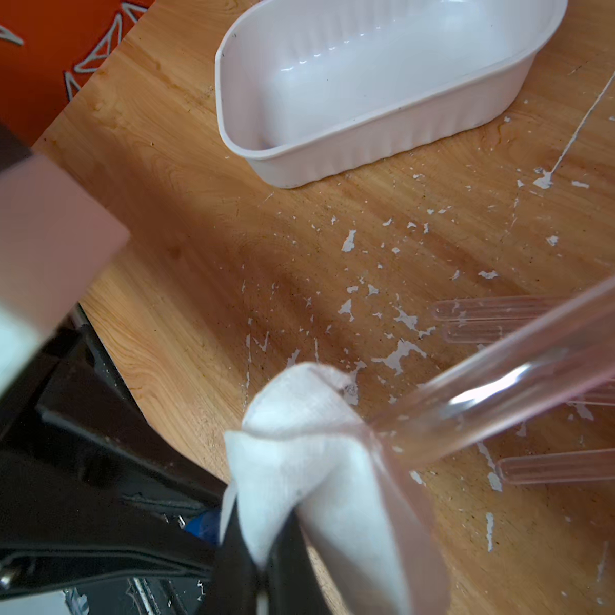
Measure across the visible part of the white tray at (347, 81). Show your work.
Actual size ≈ 23.6 cm
Opposite edges: (216, 93), (517, 93)
Apparent size = 517 - 216 = 301 px
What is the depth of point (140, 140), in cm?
43.4
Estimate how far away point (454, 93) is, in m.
0.237
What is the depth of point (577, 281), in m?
0.225
